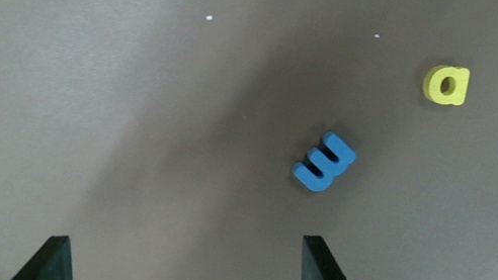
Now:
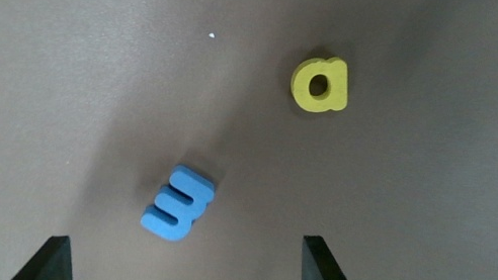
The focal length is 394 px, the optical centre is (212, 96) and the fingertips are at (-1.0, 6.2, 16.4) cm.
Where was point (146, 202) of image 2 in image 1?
[297, 158]
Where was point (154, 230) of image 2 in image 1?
[302, 181]
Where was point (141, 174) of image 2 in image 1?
[298, 134]
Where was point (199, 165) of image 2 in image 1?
[345, 133]
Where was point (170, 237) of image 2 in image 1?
[314, 187]
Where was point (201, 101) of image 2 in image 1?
[356, 84]
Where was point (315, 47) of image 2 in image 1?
[446, 57]
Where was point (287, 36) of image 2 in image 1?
[429, 46]
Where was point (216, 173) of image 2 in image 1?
[356, 141]
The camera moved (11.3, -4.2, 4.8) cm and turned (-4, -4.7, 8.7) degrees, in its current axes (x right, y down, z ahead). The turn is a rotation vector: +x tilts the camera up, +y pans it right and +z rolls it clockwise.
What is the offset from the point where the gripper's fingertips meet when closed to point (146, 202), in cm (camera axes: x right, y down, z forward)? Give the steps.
Same point in image 1: (297, 158)
Lens distortion: small
With the camera's turn undone = (297, 158) rotated by (4, 4.7, -8.7) degrees = (337, 115)
Parallax in x = 337 - 146 = 191 px
Pixels from centre = 337 - 212 = 125 px
Depth = (focal length * move right - pixels from centre * move ahead) / parallax = (394 * 11.3 - 125 * 4.8) / 191 = (4452.2 - 600) / 191 = 3852.2 / 191 = 20.2 cm
Right of the camera = (x - centre x) * depth / focal length = (146 - 212) * 20.2 / 394 = -3.4 cm
Down from the camera = (y - centre y) * depth / focal length = (202 - 96) * 20.2 / 394 = 5.4 cm
Offset = (right, down, depth) - fingertips = (-3.4, 5.4, 20.2) - (-1.0, 6.2, 16.4) = (-2.4, -0.8, 3.8) cm
Between the fingers? no
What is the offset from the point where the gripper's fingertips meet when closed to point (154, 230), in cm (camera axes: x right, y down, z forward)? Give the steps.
Same point in image 1: (302, 181)
Lens distortion: small
With the camera's turn undone = (302, 181) rotated by (4, 4.7, -8.7) degrees = (345, 137)
Parallax in x = 345 - 154 = 191 px
Pixels from centre = 345 - 212 = 133 px
Depth = (focal length * move right - pixels from centre * move ahead) / parallax = (394 * 11.3 - 133 * 4.8) / 191 = (4452.2 - 638.4) / 191 = 3813.8 / 191 = 20.0 cm
Right of the camera = (x - centre x) * depth / focal length = (154 - 212) * 20.0 / 394 = -2.9 cm
Down from the camera = (y - centre y) * depth / focal length = (230 - 96) * 20.0 / 394 = 6.8 cm
Offset = (right, down, depth) - fingertips = (-2.9, 6.8, 20.0) - (-1.0, 6.2, 16.4) = (-1.9, 0.6, 3.6) cm
Between the fingers? no
